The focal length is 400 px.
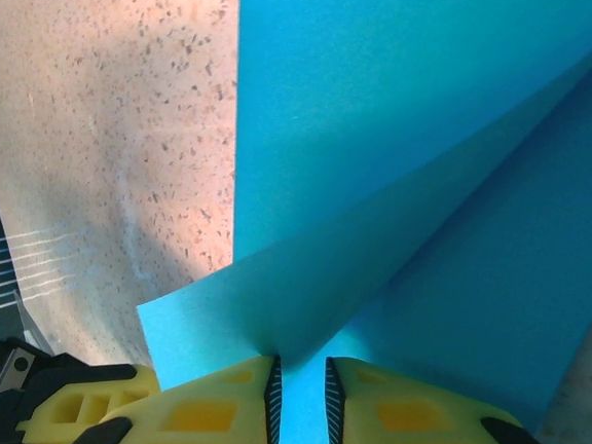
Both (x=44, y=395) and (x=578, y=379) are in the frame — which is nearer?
(x=578, y=379)

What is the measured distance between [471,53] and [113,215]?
198 millimetres

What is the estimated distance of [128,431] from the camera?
59 mm

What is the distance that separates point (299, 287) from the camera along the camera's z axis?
0.093 metres

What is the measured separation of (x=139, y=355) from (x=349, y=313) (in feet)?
0.631

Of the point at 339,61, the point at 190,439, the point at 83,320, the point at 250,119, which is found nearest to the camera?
the point at 190,439

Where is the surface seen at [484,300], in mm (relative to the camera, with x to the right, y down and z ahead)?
(35, 15, 74)

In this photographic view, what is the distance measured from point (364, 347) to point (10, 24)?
33.4cm

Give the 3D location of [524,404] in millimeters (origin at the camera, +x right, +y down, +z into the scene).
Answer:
(42, 34, 73)

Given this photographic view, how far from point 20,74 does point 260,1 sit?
28.5 cm

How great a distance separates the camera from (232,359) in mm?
108

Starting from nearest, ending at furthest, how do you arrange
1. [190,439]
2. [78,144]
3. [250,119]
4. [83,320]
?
[190,439] < [250,119] < [78,144] < [83,320]

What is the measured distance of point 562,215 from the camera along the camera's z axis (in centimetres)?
6.2

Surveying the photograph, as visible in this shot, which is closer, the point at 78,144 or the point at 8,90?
the point at 78,144

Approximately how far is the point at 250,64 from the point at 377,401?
86 mm

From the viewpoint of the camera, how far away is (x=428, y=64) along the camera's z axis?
0.072m

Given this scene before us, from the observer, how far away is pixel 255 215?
120 mm

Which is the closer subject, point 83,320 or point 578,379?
point 578,379

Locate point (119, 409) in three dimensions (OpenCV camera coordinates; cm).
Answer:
(-2.9, 3.1, 6.6)

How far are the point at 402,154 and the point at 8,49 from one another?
13.69 inches

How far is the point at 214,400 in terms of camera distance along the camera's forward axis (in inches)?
2.73

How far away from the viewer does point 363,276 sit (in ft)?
0.286

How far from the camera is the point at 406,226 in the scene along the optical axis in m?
0.080
